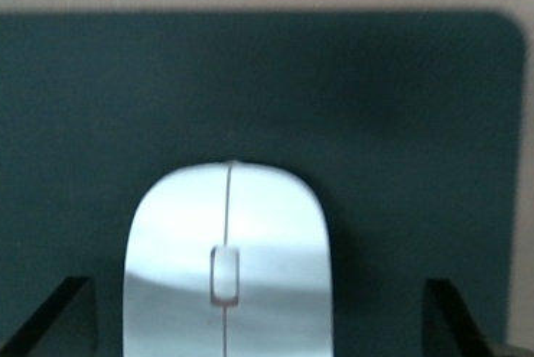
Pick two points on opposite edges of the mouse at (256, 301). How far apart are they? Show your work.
True size: about 5.5 cm
Opposite edges: (123, 301), (331, 301)
Size in the image = 331 - 123 = 208 px
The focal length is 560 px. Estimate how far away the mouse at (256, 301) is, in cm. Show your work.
Depth = focal length * true size / size in the image = 560 * 5.5 / 208 = 14.8 cm
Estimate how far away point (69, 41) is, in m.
0.16
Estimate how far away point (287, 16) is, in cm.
15.7
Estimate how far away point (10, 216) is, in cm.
16.8
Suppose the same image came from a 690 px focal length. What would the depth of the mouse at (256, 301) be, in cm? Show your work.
Depth = focal length * true size / size in the image = 690 * 5.5 / 208 = 18.2 cm
